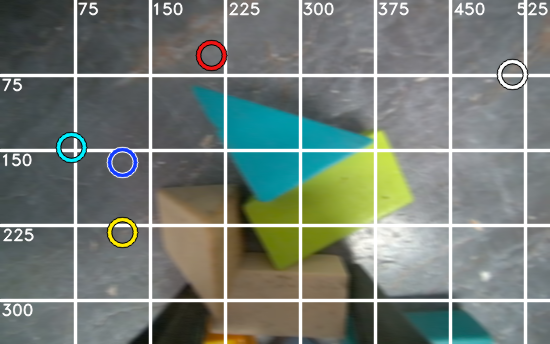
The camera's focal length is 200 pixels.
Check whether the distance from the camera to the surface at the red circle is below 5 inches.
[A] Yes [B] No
A
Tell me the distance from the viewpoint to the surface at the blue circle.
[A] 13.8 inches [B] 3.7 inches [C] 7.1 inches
B
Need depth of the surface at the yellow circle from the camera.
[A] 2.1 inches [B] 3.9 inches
B
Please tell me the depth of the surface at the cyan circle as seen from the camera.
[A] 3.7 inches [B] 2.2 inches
A
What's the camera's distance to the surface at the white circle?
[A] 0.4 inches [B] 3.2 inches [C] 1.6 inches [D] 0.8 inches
B
